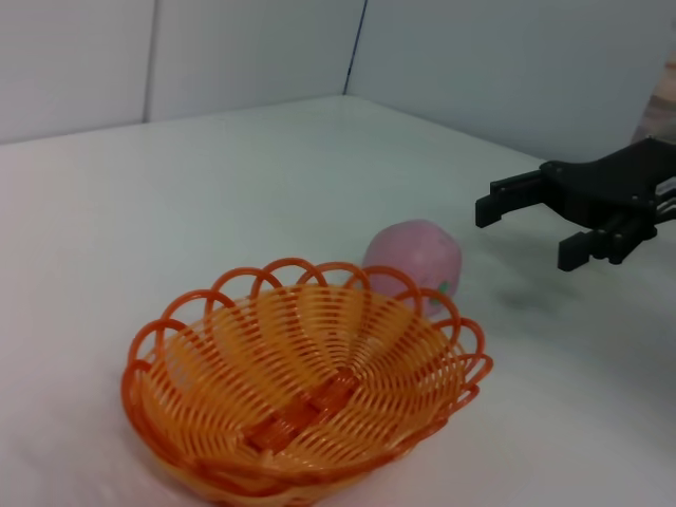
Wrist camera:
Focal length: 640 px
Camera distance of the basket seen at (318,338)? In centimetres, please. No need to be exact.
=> 32 cm
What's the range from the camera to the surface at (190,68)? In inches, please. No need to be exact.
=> 24 in
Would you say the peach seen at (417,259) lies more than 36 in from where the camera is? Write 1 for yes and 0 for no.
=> 0
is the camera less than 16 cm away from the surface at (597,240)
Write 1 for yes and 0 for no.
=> 0
